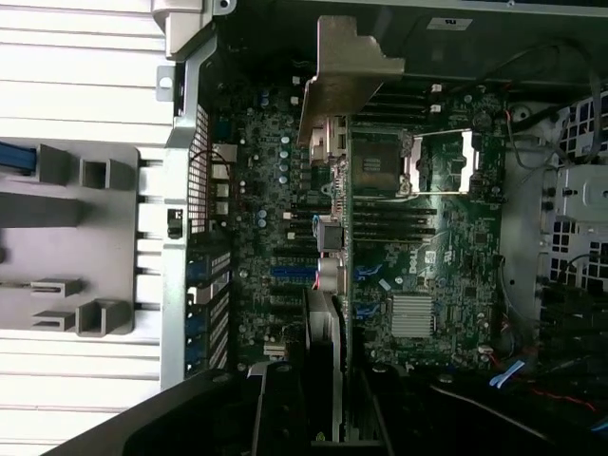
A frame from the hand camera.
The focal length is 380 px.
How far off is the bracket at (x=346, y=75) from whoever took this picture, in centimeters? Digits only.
10.6
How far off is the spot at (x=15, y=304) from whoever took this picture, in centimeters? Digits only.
40.8
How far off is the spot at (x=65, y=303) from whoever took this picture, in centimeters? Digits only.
40.8
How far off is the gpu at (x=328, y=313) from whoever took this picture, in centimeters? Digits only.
13.7
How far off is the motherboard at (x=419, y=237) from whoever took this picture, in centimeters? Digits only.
39.6
